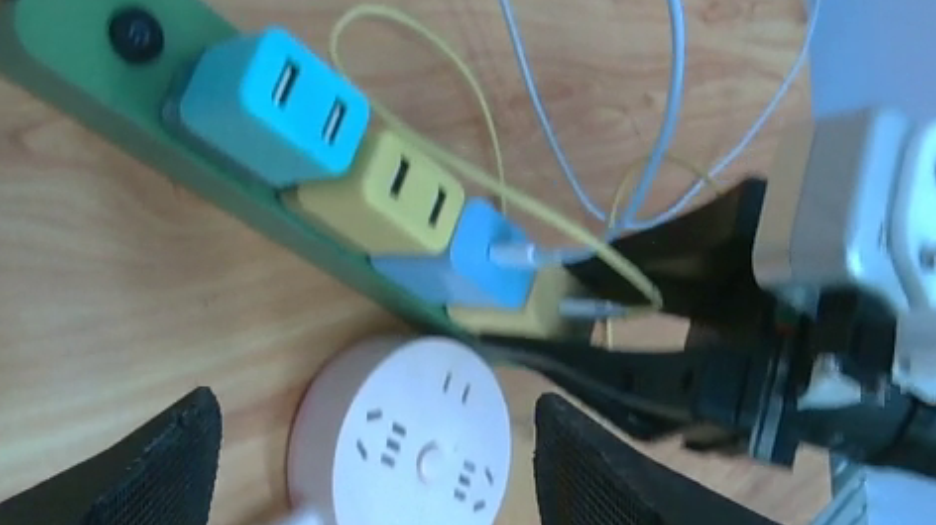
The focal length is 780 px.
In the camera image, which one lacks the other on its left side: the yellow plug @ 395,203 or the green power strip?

the green power strip

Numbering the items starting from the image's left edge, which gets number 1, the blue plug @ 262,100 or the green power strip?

the green power strip

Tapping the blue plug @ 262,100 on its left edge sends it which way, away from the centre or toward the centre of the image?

toward the centre

